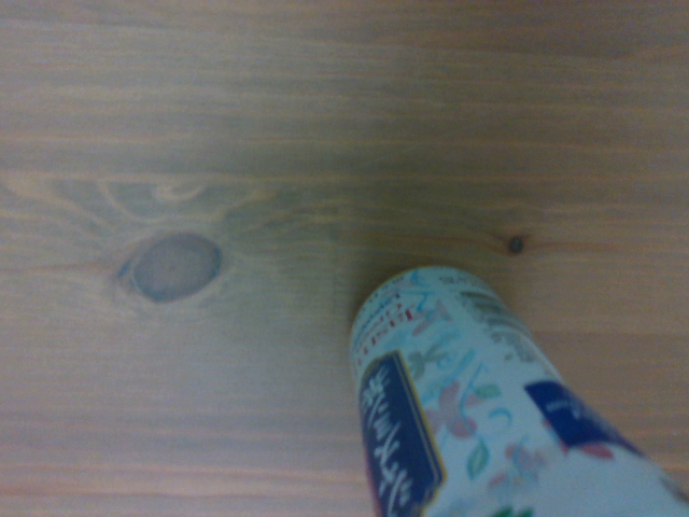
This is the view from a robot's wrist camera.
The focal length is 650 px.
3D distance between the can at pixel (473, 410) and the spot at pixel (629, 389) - 13.5 cm
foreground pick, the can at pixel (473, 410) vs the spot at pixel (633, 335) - the can at pixel (473, 410)
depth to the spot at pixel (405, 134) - 20.7 cm
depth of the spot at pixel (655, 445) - 23.9 cm
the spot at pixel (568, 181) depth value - 21.5 cm
